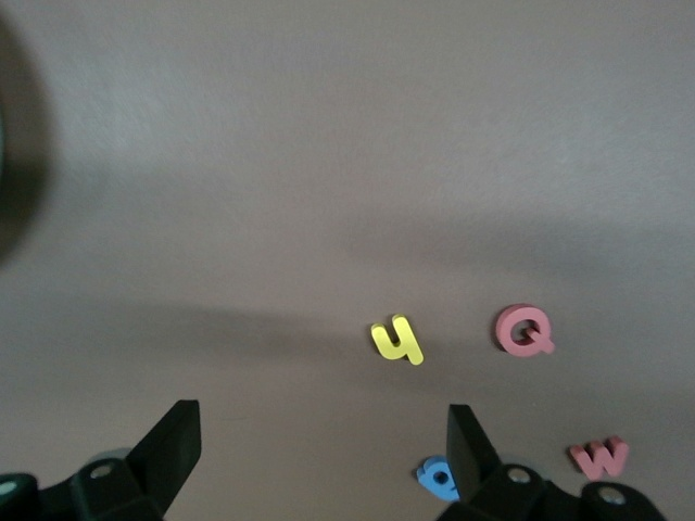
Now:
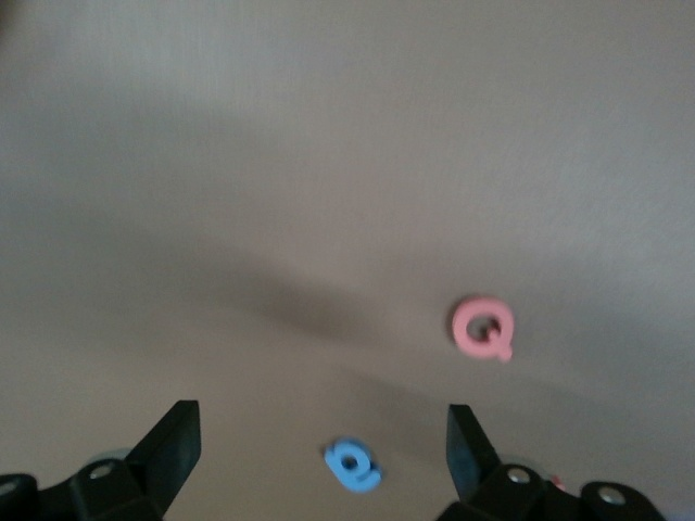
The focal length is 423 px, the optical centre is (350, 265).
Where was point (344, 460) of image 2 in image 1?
[436, 476]
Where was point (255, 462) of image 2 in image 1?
[358, 501]
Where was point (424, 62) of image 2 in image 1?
[420, 128]
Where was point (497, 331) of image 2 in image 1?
[537, 332]
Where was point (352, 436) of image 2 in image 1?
[437, 454]
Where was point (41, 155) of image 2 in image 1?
[107, 289]
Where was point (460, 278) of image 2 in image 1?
[495, 296]
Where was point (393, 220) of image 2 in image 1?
[427, 264]
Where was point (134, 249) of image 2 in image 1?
[207, 347]
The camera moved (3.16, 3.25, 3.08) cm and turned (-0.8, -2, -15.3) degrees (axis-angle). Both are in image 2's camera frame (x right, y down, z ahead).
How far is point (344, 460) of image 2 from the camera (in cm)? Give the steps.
In image 1: (436, 476)
Lens distortion: small
Corrected for the turn = (436, 476) rotated by (0.8, 2, 15.3) degrees = (393, 487)
Parallax in x = 393 − 344 = 49 px
Pixels from centre = 393 − 350 = 43 px
Depth = (focal length × move right − pixels from centre × move ahead) ÷ parallax = (423 × 3.16 − 43 × 3.08) ÷ 49 = (1336.68 − 132.44) ÷ 49 = 1204.24 ÷ 49 = 24.6 cm
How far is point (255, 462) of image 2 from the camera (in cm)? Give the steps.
In image 1: (358, 501)
Lens distortion: small
Corrected for the turn = (358, 501) rotated by (0.8, 2, 15.3) degrees = (311, 489)
Parallax in x = 311 − 255 = 56 px
Pixels from centre = 311 − 350 = -39 px
Depth = (focal length × move right − pixels from centre × move ahead) ÷ parallax = (423 × 3.16 − (-39) × 3.08) ÷ 56 = (1336.68 − (-120.12)) ÷ 56 = 1456.8 ÷ 56 = 26.0 cm
